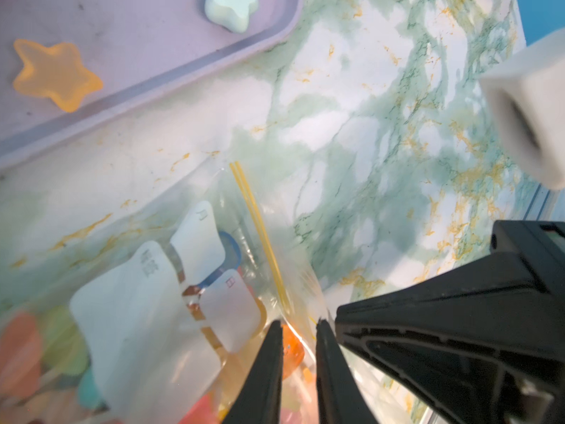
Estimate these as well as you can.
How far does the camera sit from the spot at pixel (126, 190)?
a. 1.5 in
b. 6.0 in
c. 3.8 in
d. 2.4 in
c
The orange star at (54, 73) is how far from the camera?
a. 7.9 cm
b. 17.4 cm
a
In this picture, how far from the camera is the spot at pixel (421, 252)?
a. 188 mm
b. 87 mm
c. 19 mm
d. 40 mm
a
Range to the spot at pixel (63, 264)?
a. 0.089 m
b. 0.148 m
a
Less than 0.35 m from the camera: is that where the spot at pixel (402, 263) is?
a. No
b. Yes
b
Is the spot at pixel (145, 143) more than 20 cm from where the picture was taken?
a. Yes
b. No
b
